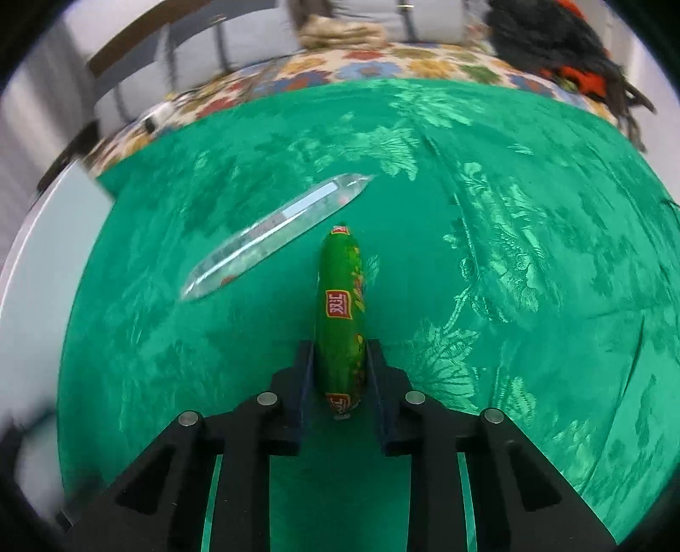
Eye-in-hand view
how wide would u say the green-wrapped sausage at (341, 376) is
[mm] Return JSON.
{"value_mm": 21}
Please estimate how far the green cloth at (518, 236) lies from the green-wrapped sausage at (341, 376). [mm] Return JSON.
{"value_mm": 144}
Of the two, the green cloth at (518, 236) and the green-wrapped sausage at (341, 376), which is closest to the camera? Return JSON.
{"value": "green-wrapped sausage"}
